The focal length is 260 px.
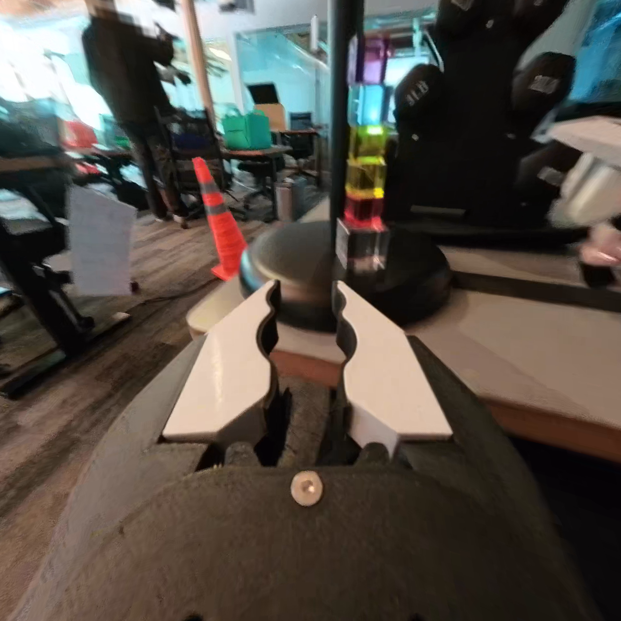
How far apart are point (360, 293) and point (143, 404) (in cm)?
18.1

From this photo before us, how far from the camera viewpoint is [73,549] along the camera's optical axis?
0.04m

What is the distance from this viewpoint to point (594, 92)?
4.21 m

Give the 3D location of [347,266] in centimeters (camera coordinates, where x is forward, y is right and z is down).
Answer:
(25.0, 3.6, -4.2)

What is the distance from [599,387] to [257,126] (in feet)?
9.63

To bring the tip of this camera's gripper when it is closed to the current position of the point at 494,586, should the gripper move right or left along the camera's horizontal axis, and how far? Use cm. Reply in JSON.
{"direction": "right", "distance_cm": 2.8}

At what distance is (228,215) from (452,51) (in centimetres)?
142.9

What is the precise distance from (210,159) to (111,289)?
1.78m

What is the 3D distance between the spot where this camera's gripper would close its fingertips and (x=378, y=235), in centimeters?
11.5

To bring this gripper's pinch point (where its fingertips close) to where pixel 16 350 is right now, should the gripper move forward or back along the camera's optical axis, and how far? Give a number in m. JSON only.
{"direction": "forward", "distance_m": 1.093}

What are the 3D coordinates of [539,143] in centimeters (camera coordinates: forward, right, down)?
(37.3, 32.7, -23.9)

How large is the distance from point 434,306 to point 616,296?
20.0 cm

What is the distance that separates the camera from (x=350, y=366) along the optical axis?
0.270 feet

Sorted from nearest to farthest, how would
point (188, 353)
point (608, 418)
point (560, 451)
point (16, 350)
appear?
point (188, 353)
point (608, 418)
point (560, 451)
point (16, 350)

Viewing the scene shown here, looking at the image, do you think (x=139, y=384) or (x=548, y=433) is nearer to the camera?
(x=548, y=433)

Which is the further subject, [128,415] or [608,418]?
[608,418]

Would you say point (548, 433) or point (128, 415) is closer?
point (128, 415)

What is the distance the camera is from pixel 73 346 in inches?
46.95

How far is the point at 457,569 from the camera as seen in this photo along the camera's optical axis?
0.04 metres

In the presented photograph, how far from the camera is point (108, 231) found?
1.19 metres

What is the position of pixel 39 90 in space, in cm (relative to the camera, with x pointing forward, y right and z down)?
(426.2, -443.7, -360.6)

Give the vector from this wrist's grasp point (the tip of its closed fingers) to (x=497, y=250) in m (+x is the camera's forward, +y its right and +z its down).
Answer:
(0.217, 0.265, -0.069)

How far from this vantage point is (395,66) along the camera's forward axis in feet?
15.63

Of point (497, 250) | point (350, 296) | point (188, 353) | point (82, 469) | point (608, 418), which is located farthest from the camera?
point (82, 469)

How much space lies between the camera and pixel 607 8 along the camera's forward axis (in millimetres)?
3820

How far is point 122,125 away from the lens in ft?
7.97

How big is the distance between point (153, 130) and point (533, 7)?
3078 millimetres
